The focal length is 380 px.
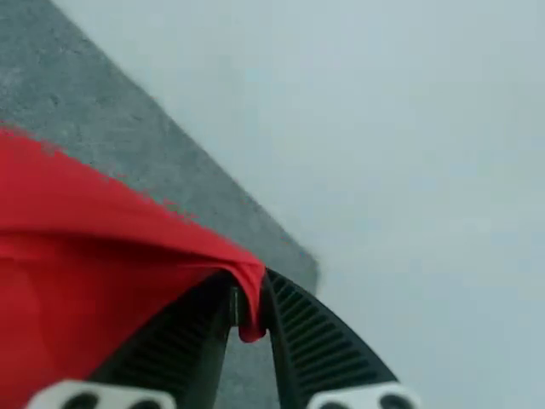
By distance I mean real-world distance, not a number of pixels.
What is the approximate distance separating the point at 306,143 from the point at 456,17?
198 millimetres

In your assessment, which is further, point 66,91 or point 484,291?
point 484,291

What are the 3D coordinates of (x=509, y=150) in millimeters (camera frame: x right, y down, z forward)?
(232, -55, 391)

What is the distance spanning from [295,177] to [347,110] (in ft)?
0.388

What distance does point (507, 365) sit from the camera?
0.530m

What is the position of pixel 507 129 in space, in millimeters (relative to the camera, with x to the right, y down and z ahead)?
(224, -74, 380)

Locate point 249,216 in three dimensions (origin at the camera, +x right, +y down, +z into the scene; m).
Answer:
(-0.046, 0.018, 0.565)

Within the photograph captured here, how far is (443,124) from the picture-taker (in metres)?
0.394

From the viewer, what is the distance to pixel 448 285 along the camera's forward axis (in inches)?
20.00

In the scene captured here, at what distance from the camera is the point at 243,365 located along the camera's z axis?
0.491 meters

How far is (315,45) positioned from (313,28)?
16 millimetres

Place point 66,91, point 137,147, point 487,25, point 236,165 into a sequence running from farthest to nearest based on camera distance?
point 236,165, point 137,147, point 66,91, point 487,25

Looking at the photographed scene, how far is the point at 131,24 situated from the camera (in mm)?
430

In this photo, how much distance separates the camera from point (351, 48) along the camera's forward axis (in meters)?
0.378

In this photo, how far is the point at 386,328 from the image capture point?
0.581m

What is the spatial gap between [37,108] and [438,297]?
0.520 meters

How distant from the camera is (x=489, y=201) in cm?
43.1

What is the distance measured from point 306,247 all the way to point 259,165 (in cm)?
14.4

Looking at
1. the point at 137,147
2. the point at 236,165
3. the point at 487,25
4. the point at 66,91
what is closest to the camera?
the point at 487,25

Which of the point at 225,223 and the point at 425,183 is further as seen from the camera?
the point at 225,223

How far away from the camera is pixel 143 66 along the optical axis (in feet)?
1.515

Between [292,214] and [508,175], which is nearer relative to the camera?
[508,175]

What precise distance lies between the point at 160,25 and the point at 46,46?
11.7 cm
